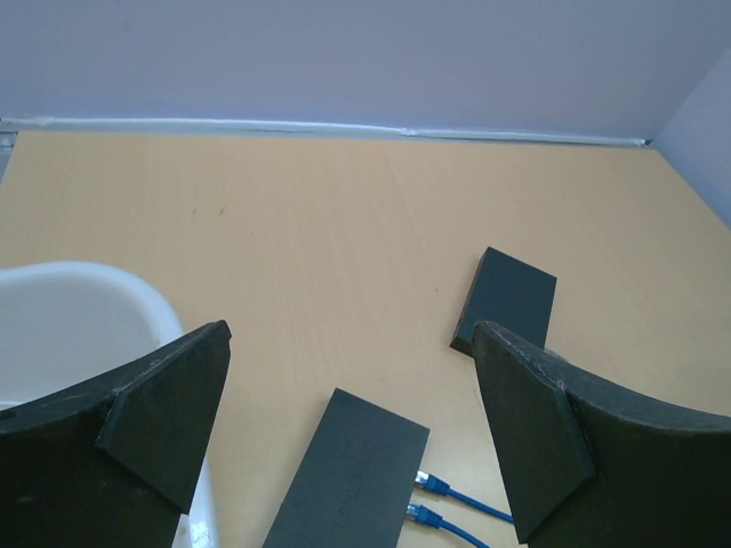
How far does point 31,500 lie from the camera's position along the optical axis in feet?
0.206

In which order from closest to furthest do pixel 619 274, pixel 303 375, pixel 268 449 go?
pixel 268 449 < pixel 303 375 < pixel 619 274

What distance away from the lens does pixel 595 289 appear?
60.9cm

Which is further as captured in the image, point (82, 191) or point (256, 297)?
point (82, 191)

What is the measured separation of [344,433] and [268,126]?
497mm

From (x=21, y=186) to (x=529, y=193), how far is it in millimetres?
691

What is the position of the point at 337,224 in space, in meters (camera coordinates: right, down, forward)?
(-0.041, -0.074, 0.586)

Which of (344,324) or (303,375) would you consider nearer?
(303,375)

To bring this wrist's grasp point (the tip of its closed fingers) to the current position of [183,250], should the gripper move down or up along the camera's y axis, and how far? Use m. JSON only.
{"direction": "up", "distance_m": 0.051}

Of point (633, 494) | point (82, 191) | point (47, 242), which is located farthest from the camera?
point (82, 191)

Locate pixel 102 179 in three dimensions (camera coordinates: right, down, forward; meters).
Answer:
(-0.333, -0.126, 0.554)

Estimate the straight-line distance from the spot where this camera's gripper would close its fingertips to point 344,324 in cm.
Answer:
34.8

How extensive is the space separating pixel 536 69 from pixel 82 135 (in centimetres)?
69.3

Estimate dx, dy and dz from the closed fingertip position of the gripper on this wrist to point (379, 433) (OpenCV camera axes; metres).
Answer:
(0.016, 0.123, 0.257)

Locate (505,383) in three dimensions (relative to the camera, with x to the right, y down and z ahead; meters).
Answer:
(0.035, 0.027, 0.116)

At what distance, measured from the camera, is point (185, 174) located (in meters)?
0.588

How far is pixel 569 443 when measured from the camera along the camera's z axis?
80 millimetres

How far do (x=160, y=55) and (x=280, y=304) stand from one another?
0.380m

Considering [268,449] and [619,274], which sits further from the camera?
[619,274]

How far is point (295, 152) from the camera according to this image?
65.7 centimetres

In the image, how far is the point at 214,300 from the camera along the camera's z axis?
0.480m

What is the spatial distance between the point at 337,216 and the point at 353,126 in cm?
22.3

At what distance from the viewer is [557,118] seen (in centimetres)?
83.1

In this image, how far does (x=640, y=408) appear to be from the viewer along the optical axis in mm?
74

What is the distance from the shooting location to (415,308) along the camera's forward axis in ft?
1.734

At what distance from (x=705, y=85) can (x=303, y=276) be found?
2.803 ft

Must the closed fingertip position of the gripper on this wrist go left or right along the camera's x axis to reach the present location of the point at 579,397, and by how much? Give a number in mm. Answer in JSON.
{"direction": "right", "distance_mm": 44}
